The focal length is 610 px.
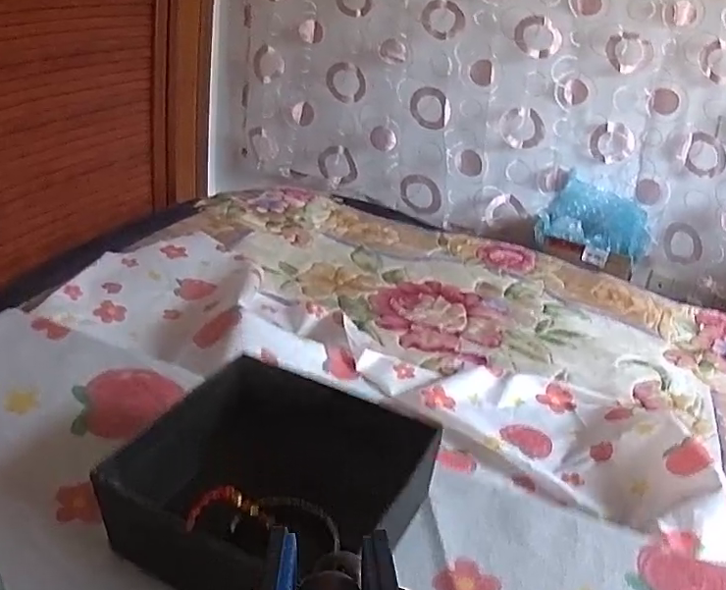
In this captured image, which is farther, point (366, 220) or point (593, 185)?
point (593, 185)

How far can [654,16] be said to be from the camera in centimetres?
165.5

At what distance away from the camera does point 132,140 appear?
127.8cm

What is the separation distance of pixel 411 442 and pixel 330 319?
757 millimetres

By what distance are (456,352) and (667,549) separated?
72.4cm

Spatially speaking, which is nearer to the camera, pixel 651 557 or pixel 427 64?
pixel 651 557

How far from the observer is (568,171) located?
78.02 inches

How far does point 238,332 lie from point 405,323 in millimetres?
389

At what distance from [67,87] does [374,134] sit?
1.29 m

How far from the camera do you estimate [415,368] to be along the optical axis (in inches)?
37.59

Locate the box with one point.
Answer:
[176, 514]

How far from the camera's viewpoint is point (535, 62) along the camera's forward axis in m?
1.87

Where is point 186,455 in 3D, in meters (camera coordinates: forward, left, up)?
(0.316, 0.098, -0.087)

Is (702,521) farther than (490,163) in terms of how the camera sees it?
No

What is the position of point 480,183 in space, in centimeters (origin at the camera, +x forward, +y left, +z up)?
(209.9, -41.3, 40.3)

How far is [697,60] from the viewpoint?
1.65 metres

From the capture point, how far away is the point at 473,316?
1.17 metres

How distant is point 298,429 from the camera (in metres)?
0.34
